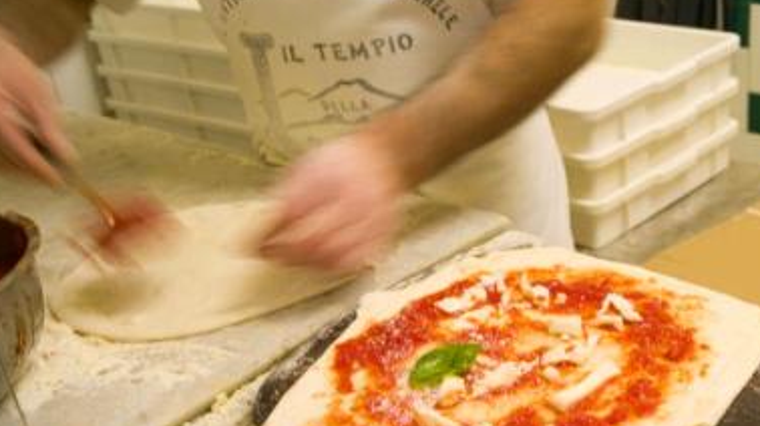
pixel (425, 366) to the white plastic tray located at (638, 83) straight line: 4 ft
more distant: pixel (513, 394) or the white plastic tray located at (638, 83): the white plastic tray located at (638, 83)
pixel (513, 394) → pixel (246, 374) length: 1 ft
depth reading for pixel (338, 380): 6 ft
